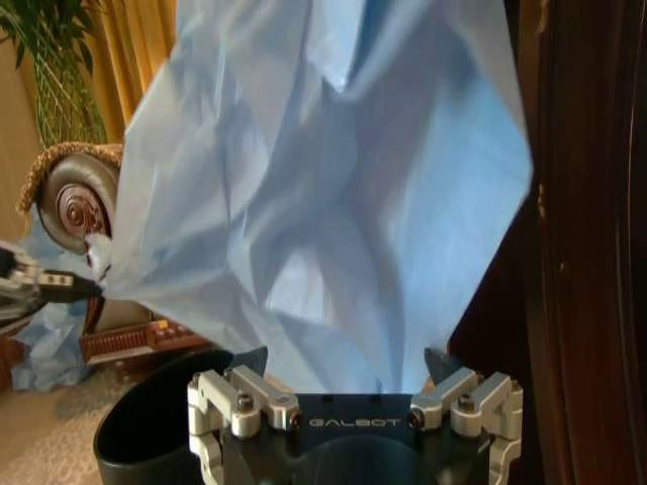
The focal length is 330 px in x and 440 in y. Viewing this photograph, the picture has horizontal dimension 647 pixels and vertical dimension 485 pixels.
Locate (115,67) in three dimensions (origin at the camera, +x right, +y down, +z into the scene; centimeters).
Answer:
(-159.2, -103.3, 246.8)

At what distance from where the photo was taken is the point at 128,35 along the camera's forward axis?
7.902 feet

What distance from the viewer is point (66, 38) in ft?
5.890

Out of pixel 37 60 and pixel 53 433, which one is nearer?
pixel 53 433

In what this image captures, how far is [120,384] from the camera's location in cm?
115.4

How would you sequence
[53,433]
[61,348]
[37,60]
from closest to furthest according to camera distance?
[53,433] < [61,348] < [37,60]

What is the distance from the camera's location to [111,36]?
2388 millimetres

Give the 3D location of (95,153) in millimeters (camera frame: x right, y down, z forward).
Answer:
(-718, -224, 1015)

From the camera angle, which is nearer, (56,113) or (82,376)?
(82,376)

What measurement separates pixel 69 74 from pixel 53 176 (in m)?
1.166

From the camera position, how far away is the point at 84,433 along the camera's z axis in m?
0.943

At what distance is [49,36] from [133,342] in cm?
147.8

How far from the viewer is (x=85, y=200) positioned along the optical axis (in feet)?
3.339

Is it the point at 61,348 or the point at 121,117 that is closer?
the point at 61,348

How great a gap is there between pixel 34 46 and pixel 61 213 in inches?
46.02

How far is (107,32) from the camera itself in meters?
2.370

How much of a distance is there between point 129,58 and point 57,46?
2.546 feet

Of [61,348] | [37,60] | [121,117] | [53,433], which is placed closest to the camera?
[53,433]

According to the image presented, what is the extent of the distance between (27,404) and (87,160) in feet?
2.348

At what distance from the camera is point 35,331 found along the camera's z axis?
1.253 meters

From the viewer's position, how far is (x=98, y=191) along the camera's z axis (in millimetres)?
1015

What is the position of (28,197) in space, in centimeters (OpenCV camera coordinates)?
(-90.2, -11.7, 98.9)

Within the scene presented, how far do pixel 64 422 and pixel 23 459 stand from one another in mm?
125
